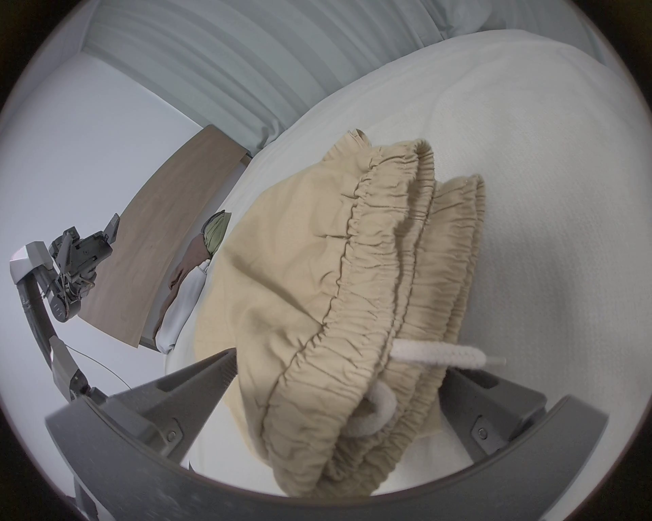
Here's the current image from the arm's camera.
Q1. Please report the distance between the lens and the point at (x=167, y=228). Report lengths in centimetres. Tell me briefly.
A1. The range from the camera to the point at (x=167, y=228) is 76.9 centimetres.

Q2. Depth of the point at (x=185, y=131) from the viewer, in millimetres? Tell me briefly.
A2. Relative to the camera, the point at (x=185, y=131) sits at a depth of 899 millimetres.

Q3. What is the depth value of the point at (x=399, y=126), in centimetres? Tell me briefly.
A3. The range from the camera to the point at (x=399, y=126) is 14.8 centimetres.

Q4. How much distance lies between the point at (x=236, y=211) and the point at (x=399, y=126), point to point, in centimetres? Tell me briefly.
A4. The distance of the point at (x=236, y=211) from the point at (x=399, y=126) is about 50.5 centimetres.

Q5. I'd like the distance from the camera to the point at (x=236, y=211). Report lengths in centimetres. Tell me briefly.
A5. From the lens, the point at (x=236, y=211) is about 50.6 centimetres away.

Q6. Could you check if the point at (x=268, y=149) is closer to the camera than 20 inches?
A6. nope

